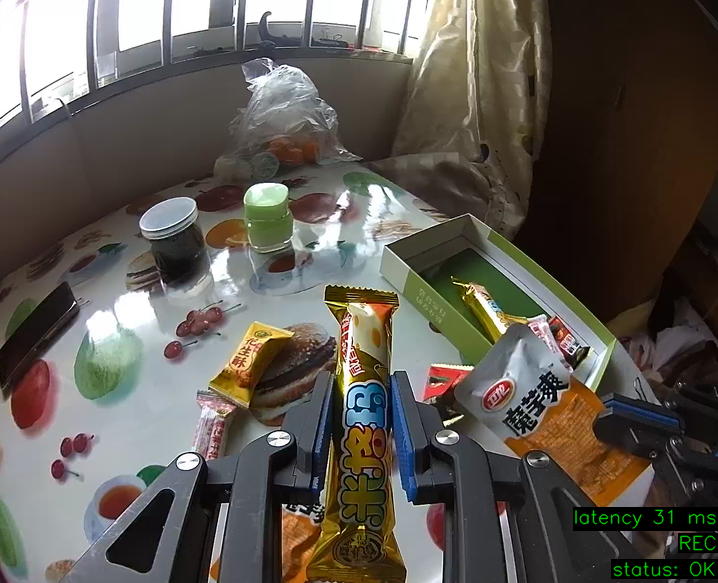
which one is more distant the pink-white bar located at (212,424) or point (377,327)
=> The pink-white bar located at (212,424).
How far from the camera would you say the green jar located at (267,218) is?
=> Roughly 296 millimeters.
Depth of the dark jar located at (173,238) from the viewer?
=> Roughly 271 millimeters.
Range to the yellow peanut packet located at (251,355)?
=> Roughly 212 millimeters.
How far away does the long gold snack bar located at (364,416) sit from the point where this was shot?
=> Roughly 101 millimeters.
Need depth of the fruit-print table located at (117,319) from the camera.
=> Roughly 238 millimeters.
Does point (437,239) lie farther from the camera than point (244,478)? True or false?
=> True.
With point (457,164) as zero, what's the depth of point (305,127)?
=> Roughly -220 millimeters.
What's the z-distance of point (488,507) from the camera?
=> Roughly 49 millimeters.
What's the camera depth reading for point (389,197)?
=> Roughly 438 millimeters.
